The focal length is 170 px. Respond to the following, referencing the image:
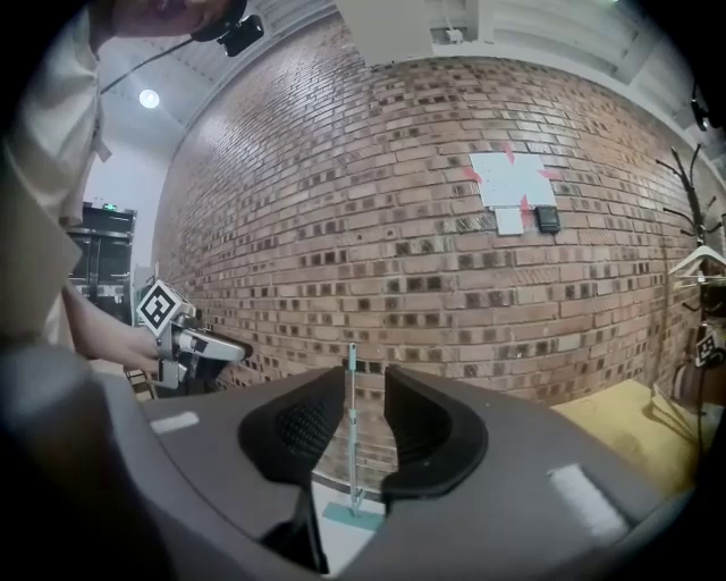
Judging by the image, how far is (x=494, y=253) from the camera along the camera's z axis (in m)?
0.468

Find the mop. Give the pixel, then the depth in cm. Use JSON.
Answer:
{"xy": [352, 437], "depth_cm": 62.9}

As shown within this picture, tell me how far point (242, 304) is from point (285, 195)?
651 millimetres

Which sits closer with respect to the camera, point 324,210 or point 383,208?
point 383,208

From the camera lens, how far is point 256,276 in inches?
32.24

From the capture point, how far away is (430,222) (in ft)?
1.763

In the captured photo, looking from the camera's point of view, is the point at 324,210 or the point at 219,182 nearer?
the point at 324,210

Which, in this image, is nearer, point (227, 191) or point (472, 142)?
point (472, 142)

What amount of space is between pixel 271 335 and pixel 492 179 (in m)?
1.145

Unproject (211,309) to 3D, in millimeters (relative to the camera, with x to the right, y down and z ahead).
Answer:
(-1128, 183, 1020)

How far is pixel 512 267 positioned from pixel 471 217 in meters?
0.209

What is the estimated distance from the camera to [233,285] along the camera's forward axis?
0.905 metres

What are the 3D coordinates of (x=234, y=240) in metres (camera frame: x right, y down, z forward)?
(-0.809, -0.278, 0.906)

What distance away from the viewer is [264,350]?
80.4 cm

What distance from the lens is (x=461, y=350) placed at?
502 millimetres

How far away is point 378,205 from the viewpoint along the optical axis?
1.961 ft

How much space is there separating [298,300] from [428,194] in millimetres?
659

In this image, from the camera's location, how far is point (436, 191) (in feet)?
1.730
